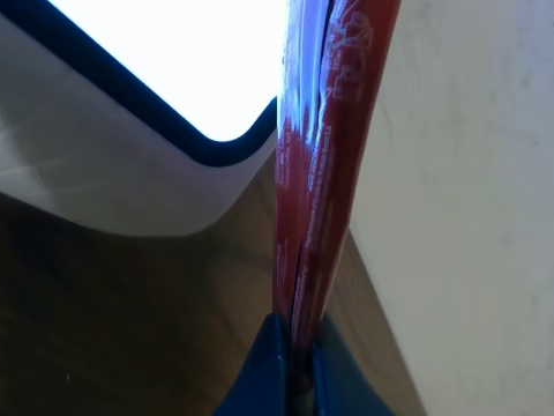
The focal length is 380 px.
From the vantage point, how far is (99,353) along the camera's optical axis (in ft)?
0.486

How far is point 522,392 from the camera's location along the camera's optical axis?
1.164 feet

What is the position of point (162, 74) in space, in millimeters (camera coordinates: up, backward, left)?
(29, -81, 25)

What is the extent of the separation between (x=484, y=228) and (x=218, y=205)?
18.8 cm

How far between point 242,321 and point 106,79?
6.54 inches

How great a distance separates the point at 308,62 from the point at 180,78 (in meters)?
0.033

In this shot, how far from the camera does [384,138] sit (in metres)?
0.221

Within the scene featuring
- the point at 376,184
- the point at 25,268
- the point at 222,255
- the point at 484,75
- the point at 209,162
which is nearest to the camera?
the point at 209,162

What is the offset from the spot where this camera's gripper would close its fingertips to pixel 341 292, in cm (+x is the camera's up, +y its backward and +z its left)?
(-3.5, -20.9, -4.9)

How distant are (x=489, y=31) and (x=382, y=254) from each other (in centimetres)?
20.2

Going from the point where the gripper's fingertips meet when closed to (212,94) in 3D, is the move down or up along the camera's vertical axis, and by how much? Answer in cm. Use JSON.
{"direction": "up", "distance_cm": 6.2}

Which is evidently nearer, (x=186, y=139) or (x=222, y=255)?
(x=186, y=139)

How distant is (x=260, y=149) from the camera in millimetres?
104

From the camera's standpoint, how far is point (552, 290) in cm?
23.0

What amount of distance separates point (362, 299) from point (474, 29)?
24.7 centimetres

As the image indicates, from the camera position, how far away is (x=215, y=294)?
19.2 centimetres

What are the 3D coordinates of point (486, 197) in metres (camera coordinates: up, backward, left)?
(0.006, -0.207, -0.119)

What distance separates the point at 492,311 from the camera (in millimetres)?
284

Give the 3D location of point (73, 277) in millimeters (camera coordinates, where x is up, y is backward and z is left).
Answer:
(-25, -137, 73)

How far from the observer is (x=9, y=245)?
12.0cm

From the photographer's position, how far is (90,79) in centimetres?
7.1

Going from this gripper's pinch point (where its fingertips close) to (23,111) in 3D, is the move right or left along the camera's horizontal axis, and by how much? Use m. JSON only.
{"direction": "left", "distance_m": 0.049}

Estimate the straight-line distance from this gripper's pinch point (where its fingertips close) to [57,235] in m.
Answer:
0.090

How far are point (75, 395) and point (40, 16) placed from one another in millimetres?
135

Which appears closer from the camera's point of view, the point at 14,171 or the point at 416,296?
the point at 14,171

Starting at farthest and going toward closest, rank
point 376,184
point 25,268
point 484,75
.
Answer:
point 376,184
point 484,75
point 25,268

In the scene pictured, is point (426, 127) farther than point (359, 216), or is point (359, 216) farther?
point (359, 216)
